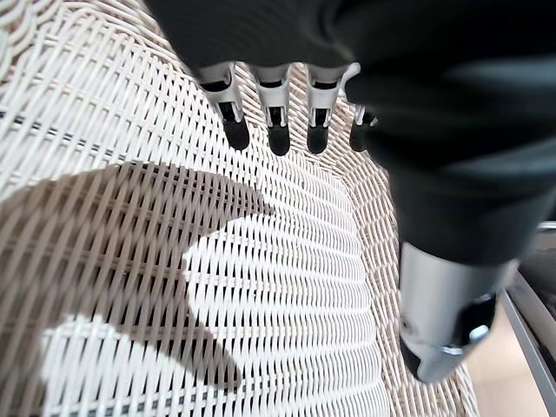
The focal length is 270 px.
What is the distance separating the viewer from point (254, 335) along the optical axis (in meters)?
0.155

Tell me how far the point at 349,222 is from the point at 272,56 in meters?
0.224

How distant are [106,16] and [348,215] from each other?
241 millimetres

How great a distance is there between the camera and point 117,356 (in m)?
0.106

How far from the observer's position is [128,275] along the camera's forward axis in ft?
0.388

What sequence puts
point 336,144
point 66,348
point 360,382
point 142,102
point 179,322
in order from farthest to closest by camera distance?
point 336,144 > point 360,382 > point 142,102 > point 179,322 > point 66,348

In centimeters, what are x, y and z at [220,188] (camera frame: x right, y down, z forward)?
(-4.2, -2.4, 17.6)

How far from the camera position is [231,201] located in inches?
7.00

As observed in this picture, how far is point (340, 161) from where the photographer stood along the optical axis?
0.287m

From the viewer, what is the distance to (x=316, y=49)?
0.068 meters

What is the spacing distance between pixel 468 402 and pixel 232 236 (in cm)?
21.9

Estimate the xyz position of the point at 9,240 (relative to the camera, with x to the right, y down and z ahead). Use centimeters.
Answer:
(-9.8, 0.6, 9.6)

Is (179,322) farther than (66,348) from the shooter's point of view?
Yes

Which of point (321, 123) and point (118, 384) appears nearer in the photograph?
point (118, 384)

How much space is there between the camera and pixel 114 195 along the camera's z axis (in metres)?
0.127

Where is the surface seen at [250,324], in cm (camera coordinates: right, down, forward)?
(-1.9, 5.7, 15.5)

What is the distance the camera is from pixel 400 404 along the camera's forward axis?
0.219m

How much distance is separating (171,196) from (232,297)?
65 millimetres

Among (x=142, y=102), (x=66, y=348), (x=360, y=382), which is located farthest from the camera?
(x=360, y=382)

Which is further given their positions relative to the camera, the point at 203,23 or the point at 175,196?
the point at 175,196

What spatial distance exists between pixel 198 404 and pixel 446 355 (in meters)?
0.103

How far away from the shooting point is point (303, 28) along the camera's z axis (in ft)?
0.202

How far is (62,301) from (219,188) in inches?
3.92
